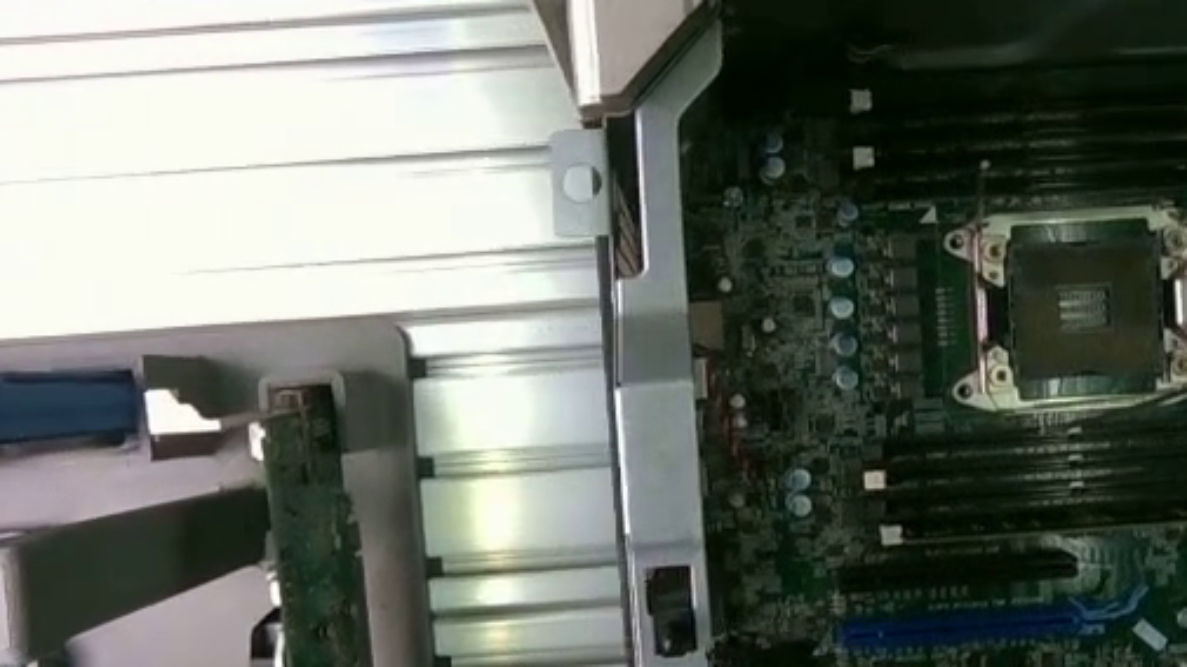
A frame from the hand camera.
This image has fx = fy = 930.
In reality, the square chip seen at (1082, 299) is 2 in wide.
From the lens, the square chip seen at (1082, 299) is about 14 in away.
